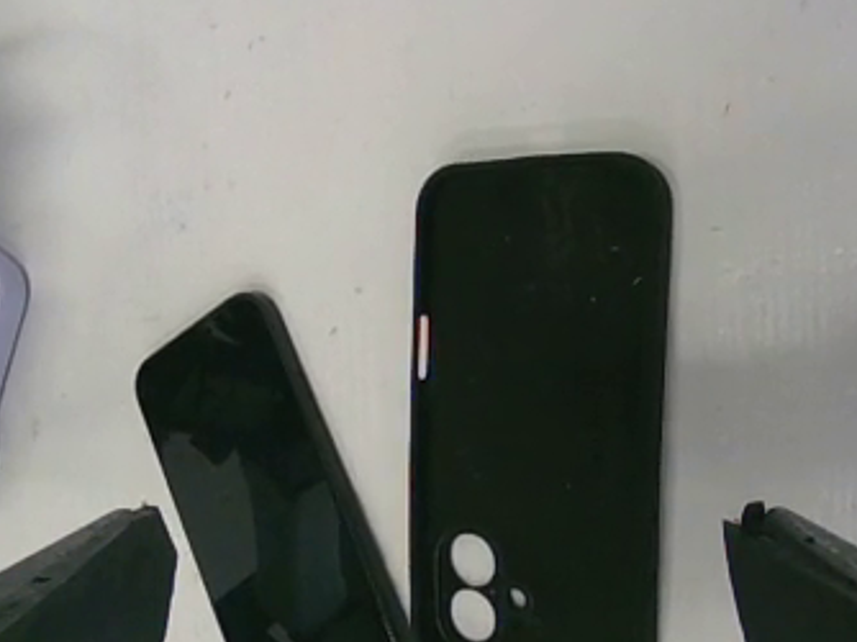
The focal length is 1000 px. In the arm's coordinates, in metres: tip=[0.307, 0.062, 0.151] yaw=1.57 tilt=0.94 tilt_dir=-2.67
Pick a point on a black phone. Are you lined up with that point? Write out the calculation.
Black phone: at (293, 573)
Where the gripper would land if it went straight down: (723, 443)
Offset right in the picture ≈ -0.141 m
Offset up in the picture ≈ -0.052 m
Picture right, in the arm's axes = (cos(yaw), sin(yaw)) = (cos(1.57), sin(1.57)) = (0.001, 1.000)
Picture up, in the arm's axes = (-sin(yaw), cos(yaw)) = (-1.000, 0.001)
Move = offset right × picture right + offset up × picture up = -0.141 × (0.001, 1.000) + (-0.052) × (-1.000, 0.001) = (0.052, -0.141) m
New position = tip + move = (0.307, 0.062) + (0.052, -0.141) = (0.359, -0.079) m
Length of the move = √(0.052² + (-0.141)²) = 0.150 m
Lined up (within 0.02 m)? 0.150 ≥ 0.02, so no
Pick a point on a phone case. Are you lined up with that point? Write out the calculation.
Phone case: at (540, 342)
Where the gripper would land if it went straight down: (723, 443)
Offset right in the picture ≈ -0.052 m
Offset up in the picture ≈ 0.025 m
Picture right, in the arm's axes = (cos(yaw), sin(yaw)) = (cos(1.57), sin(1.57)) = (0.001, 1.000)
Picture up, in the arm's axes = (-sin(yaw), cos(yaw)) = (-1.000, 0.001)
Move = offset right × picture right + offset up × picture up = -0.052 × (0.001, 1.000) + 0.025 × (-1.000, 0.001) = (-0.025, -0.052) m
New position = tip + move = (0.307, 0.062) + (-0.025, -0.052) = (0.282, 0.010) m
Length of the move = √((-0.025)² + (-0.052)²) = 0.058 m
Lined up (within 0.02 m)? 0.058 ≥ 0.02, so no
